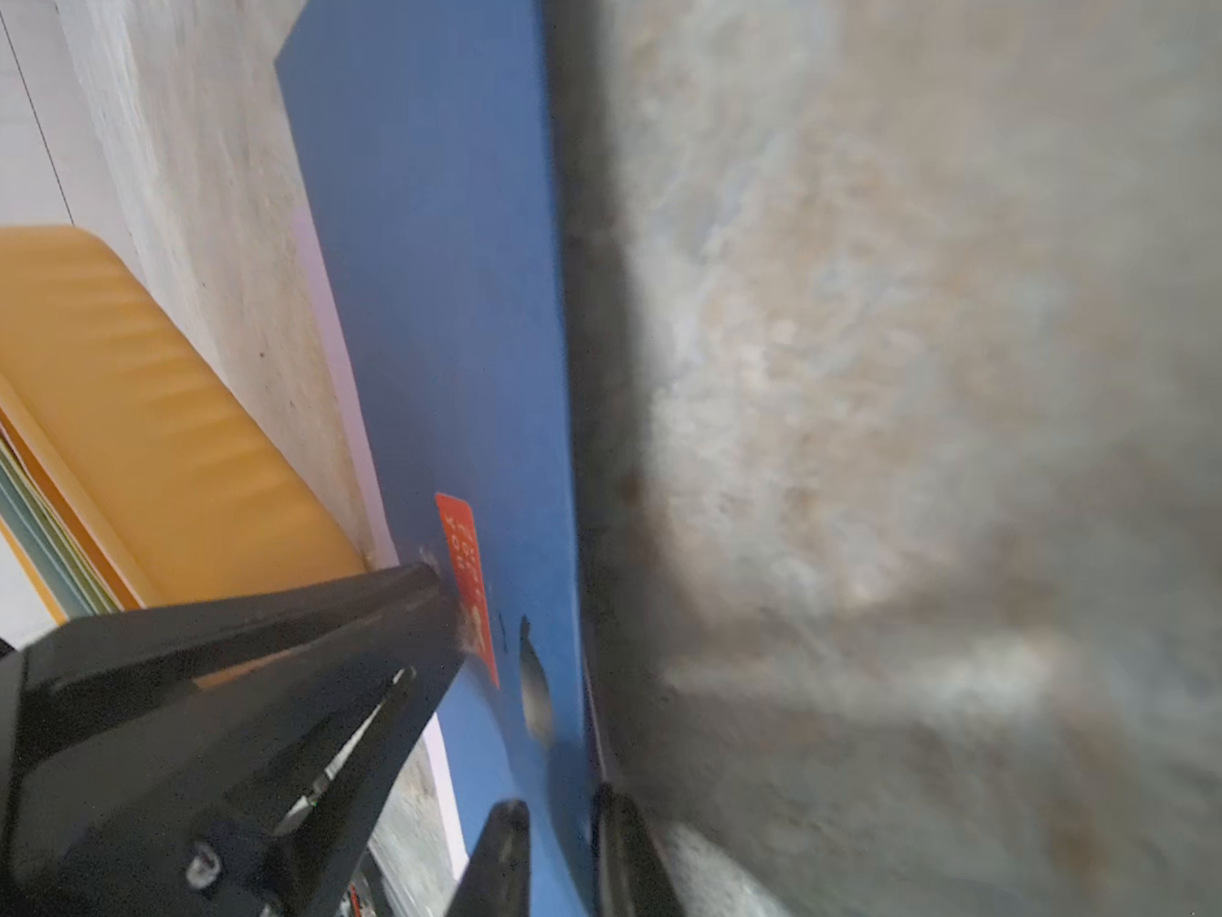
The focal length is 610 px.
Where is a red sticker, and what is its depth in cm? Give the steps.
Pixel: (453, 511)
Opposite edges: (452, 497), (497, 686)
Size in the image = sqrt((497 - 452)^2 + (686 - 497)^2) = 194 px
Real size ≈ 4.2 cm
Depth = focal length * real size / size in the image = 610 * 4.2 / 194 = 13.2 cm
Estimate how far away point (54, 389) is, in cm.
16.9
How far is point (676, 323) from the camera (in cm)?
6.9
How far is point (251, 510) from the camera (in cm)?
18.6
